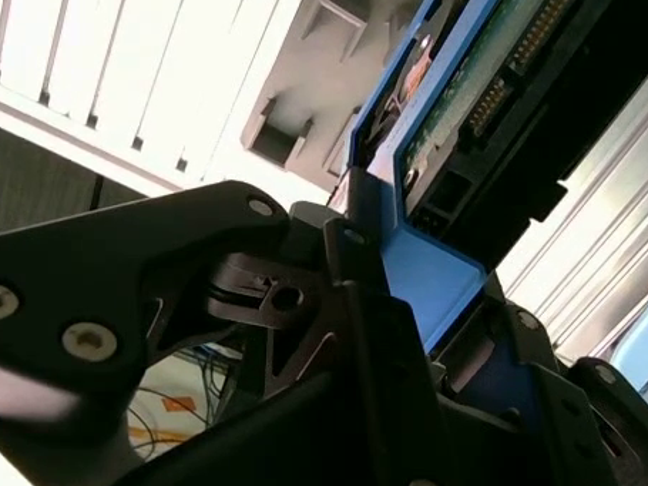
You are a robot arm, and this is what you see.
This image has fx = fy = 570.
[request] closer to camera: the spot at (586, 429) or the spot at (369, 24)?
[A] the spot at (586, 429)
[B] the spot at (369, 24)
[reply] [A] the spot at (586, 429)
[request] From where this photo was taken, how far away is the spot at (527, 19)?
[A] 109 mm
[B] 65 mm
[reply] [A] 109 mm
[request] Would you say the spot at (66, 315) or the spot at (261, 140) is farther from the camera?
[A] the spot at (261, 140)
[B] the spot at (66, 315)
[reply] [A] the spot at (261, 140)
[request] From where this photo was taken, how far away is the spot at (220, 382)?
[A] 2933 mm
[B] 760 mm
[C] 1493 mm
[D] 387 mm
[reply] [C] 1493 mm
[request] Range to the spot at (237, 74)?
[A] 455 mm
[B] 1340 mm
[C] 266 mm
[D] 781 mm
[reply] [A] 455 mm
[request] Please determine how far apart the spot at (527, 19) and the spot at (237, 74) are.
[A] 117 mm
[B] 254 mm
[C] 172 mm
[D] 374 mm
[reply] [D] 374 mm
